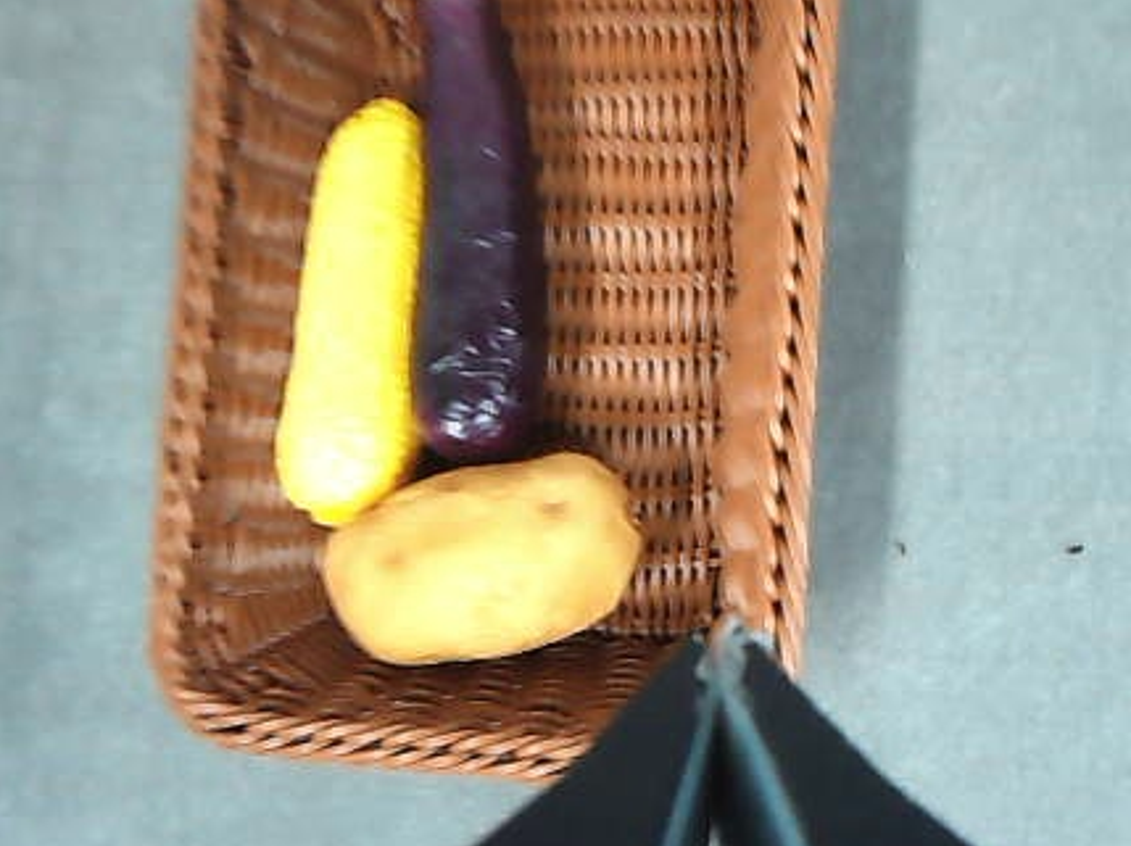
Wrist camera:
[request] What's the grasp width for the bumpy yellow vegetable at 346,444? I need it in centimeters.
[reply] 3.4 centimeters
